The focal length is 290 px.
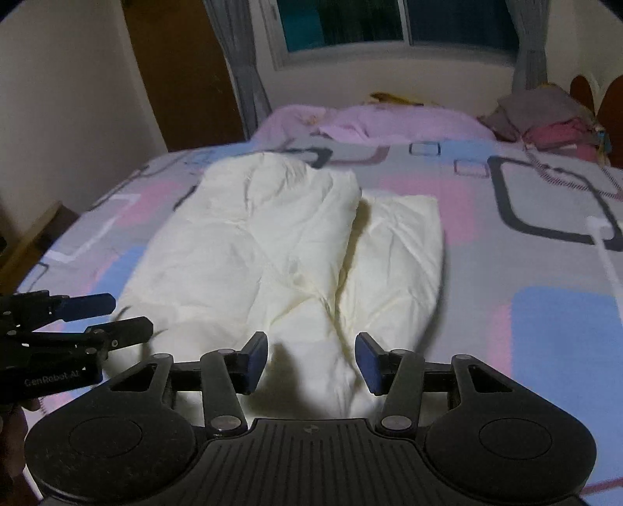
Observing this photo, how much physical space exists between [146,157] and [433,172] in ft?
8.225

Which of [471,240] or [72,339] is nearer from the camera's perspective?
[72,339]

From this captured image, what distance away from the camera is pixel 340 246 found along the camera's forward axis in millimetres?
185

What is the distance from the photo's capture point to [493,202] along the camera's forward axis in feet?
1.161

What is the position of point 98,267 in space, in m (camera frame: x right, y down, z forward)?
(-0.372, -0.009, 0.407)

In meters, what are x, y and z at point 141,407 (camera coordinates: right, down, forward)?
(-0.042, 0.033, 0.056)

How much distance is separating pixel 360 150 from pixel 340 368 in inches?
20.07

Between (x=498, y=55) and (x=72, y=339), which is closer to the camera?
(x=72, y=339)

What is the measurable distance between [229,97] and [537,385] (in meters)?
2.240

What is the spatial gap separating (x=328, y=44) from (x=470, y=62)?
3.015ft

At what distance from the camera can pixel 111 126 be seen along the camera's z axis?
1.683 m

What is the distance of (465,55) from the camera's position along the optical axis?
48.42 inches

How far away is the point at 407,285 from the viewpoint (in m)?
0.193

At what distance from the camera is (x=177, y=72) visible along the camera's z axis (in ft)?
5.476

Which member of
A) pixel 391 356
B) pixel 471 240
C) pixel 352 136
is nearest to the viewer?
pixel 391 356

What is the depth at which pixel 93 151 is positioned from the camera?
159.4cm

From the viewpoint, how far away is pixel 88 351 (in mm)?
113

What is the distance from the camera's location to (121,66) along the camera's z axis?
1.556 m

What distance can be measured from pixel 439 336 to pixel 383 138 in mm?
498

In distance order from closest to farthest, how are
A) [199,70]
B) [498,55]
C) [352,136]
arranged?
[352,136] < [498,55] < [199,70]

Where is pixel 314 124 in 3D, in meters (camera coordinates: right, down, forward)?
(0.010, -0.554, 0.996)

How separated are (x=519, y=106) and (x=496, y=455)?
173.2 centimetres
